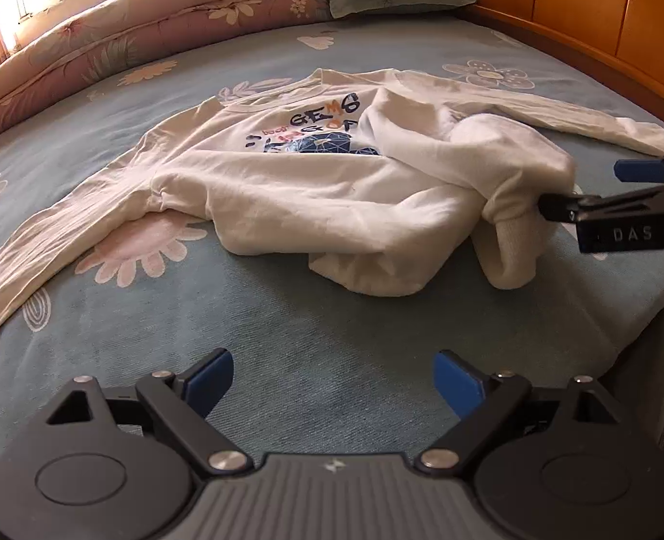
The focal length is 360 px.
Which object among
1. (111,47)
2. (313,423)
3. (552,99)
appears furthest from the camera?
(111,47)

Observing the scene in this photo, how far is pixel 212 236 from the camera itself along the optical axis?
0.929 ft

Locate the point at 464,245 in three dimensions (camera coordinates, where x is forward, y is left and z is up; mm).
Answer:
(262, -101, 18)

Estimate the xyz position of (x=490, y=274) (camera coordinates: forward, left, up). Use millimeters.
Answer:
(225, -105, -3)

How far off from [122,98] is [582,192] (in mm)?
771

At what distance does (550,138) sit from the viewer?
365 mm

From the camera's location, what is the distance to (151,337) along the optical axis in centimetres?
22.5

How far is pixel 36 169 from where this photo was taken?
1.383ft

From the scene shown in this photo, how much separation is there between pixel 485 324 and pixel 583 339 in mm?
79

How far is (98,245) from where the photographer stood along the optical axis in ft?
0.949

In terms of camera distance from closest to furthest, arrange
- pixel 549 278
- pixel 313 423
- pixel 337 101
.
1. pixel 313 423
2. pixel 549 278
3. pixel 337 101

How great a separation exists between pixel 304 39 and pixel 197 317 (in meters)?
0.702

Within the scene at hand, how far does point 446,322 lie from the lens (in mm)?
222

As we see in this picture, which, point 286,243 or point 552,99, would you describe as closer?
point 286,243

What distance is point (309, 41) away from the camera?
665 millimetres

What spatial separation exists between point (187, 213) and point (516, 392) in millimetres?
290

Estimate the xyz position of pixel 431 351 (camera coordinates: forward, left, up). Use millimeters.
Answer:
(211, -61, -50)

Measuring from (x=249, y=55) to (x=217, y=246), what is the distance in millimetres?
565

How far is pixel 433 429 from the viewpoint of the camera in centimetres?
18.0

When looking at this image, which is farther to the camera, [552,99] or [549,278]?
[552,99]

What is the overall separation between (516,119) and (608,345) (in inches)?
11.87

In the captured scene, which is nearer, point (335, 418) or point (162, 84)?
point (335, 418)

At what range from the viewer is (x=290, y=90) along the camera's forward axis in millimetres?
470
